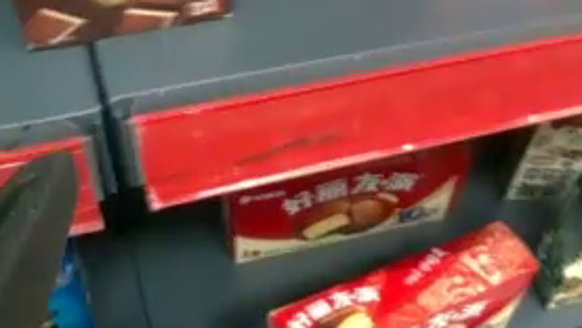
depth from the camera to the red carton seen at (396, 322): 487 mm
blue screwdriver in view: No
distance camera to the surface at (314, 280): 615 mm
